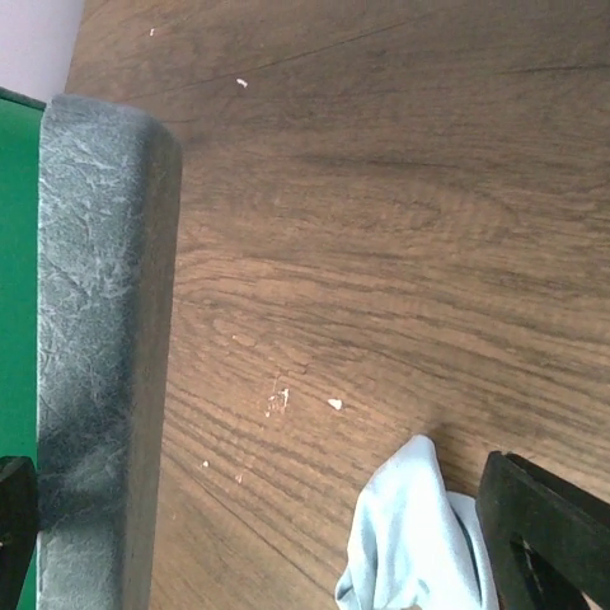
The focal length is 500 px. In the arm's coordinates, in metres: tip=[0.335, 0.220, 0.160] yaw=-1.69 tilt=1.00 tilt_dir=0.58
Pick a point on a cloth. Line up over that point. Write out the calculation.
Cloth: pixel (416, 547)
Going straight down, the gripper lands at: (524, 459)
Gap right in the image ≈ -0.042 m
Gap up in the image ≈ -0.035 m
Image right, in the arm's axes = (cos(yaw), sin(yaw)) = (cos(-1.69), sin(-1.69)) = (-0.119, -0.993)
Image up, in the arm's axes = (-sin(yaw), cos(yaw)) = (0.993, -0.119)
Move = gap right × image right + gap up × image up = -0.042 × (-0.119, -0.993) + (-0.035) × (0.993, -0.119) = (-0.030, 0.046) m
New position = tip + move = (0.335, 0.220) + (-0.030, 0.046) = (0.305, 0.266) m
Distance to move = √((-0.030)² + 0.046²) = 0.055 m
Lined up before the move (within 0.02 m)? 0.055 ≥ 0.02, so no
